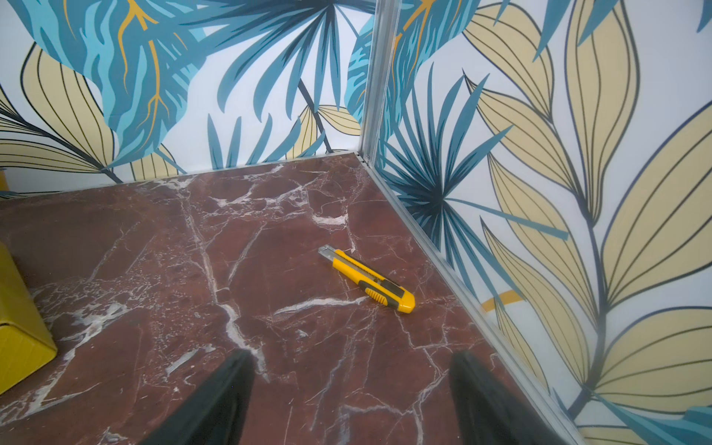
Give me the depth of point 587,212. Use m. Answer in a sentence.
Relative to the camera, point 587,212 sits at a depth of 0.264 m.
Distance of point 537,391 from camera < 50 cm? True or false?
True
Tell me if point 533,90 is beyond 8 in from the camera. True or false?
True
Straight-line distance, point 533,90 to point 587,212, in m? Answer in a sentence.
In the real scene, point 533,90 and point 587,212 are separated by 0.139 m, point to point.
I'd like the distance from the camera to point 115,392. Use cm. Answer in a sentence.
The range from the camera to point 115,392 is 25.7 cm.
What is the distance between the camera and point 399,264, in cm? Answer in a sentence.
From the viewpoint of this photo, point 399,264 is 40.5 cm away.
